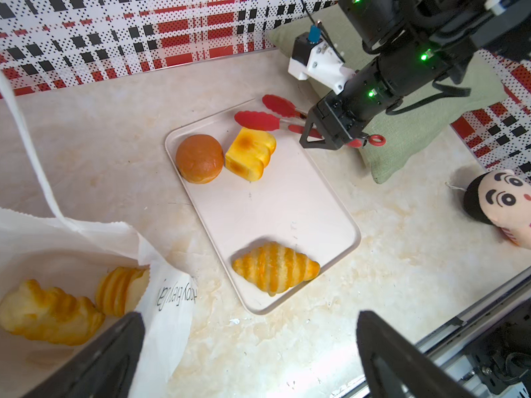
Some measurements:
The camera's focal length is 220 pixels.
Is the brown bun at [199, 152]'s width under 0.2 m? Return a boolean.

true

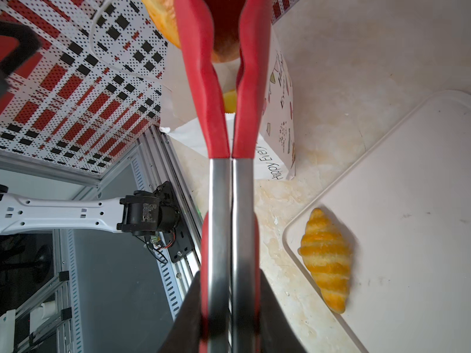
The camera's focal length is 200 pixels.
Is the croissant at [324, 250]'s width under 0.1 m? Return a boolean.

true

